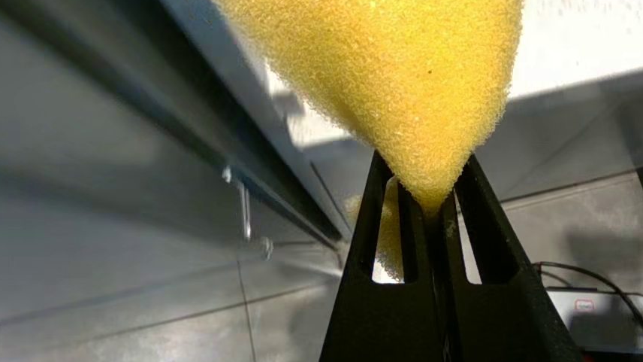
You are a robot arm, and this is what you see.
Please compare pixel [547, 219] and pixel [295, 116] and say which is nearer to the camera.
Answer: pixel [295, 116]
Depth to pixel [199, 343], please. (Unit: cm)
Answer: 112 centimeters
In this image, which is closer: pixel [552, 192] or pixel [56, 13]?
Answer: pixel [56, 13]
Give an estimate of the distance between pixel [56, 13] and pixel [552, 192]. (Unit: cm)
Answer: 109 centimeters
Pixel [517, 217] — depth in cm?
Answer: 106 centimeters
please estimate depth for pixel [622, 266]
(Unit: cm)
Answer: 99 centimeters
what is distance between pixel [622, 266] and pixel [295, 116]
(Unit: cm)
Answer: 98 centimeters
